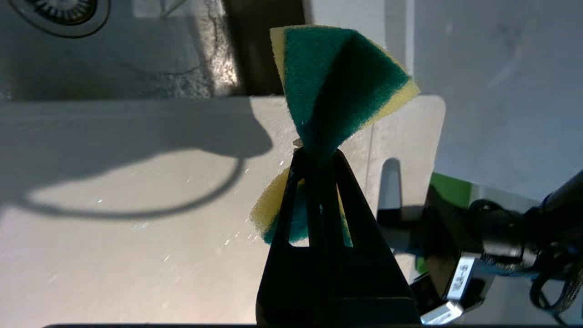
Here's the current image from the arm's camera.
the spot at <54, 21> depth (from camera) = 425 millimetres
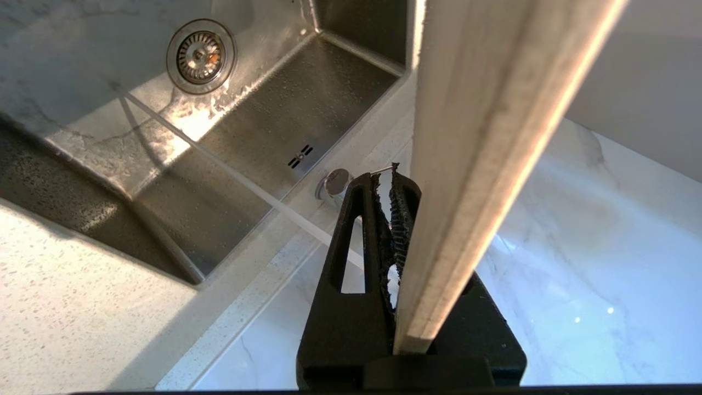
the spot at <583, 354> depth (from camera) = 515 millimetres
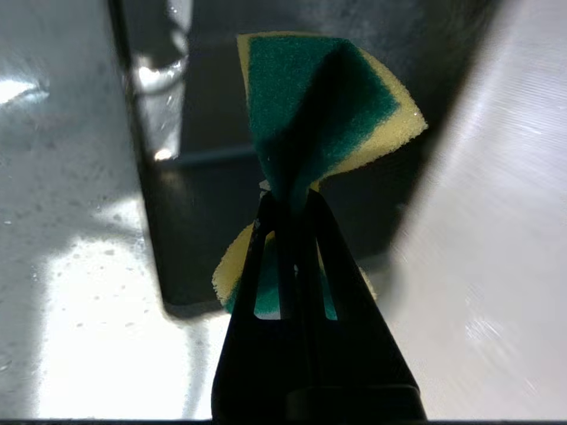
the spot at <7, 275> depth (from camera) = 172 millimetres
